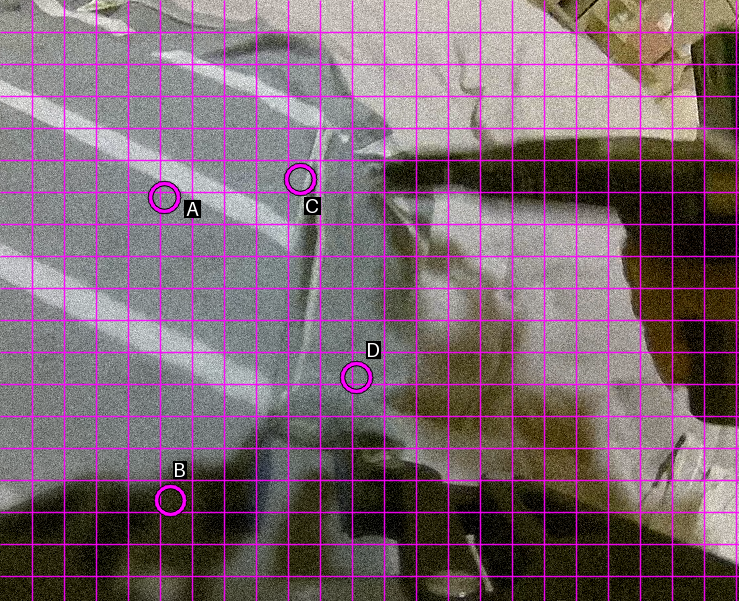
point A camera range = 6.7 in
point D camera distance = 7.2 in
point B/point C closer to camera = Point B
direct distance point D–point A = 3.8 in
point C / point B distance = 6.4 in
